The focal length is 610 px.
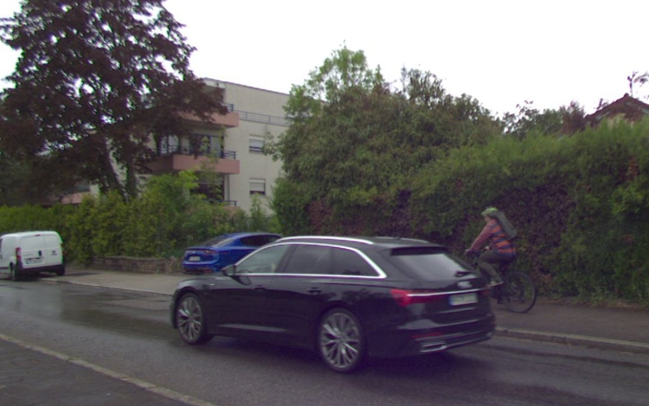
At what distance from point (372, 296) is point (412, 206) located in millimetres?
7254

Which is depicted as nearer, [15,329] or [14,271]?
[15,329]

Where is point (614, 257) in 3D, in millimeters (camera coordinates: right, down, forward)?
(5060, 914, 9956)

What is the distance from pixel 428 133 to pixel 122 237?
49.8 ft

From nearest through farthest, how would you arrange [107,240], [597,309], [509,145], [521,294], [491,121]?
[521,294], [597,309], [509,145], [491,121], [107,240]

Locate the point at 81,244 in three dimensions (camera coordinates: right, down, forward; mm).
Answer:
(-10005, 1737, 27149)

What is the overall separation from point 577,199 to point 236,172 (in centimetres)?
2965

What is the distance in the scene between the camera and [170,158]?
3555 cm

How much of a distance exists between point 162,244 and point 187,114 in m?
14.3

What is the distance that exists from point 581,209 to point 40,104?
24912mm

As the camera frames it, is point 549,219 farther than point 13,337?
Yes

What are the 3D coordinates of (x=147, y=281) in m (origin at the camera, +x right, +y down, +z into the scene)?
(-5.75, 2.54, 21.03)

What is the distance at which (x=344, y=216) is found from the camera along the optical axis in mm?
14899

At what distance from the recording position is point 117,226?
2542cm

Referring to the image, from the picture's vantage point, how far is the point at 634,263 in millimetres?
9700

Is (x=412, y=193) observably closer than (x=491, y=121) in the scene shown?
Yes

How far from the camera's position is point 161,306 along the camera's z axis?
547 inches

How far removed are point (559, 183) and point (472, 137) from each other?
4.01 meters

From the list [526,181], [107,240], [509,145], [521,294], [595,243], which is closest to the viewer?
[521,294]

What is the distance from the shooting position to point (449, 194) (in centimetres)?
1234

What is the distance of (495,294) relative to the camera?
5.56m

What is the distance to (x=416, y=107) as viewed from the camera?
50.3ft

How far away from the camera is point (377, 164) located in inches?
563
